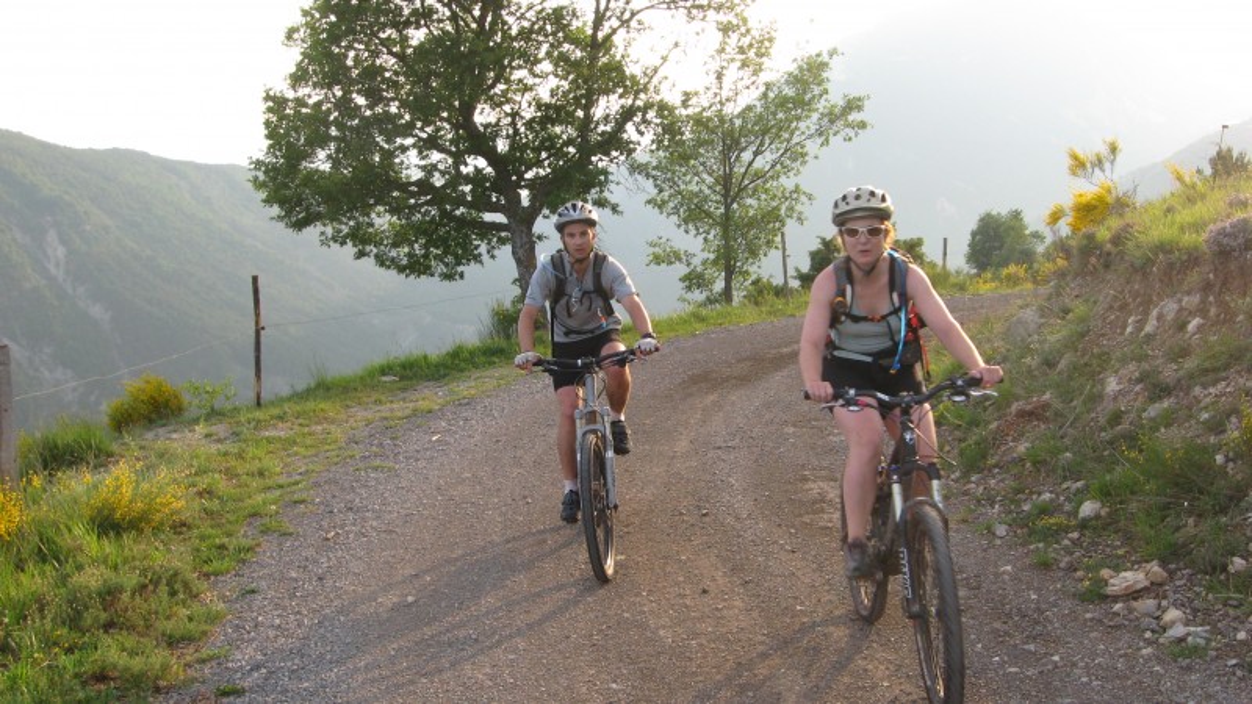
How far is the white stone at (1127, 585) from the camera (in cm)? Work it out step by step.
Endpoints: (1104, 590), (1149, 576)
True size ≈ 25.2 cm
Size in pixels = √((1149 − 1104)² + (590 − 576)²) = 47 px
Focal length ≈ 900 px
Depth = focal length × true size ÷ size in pixels = 900 × 25.2 ÷ 47 = 482.6 cm
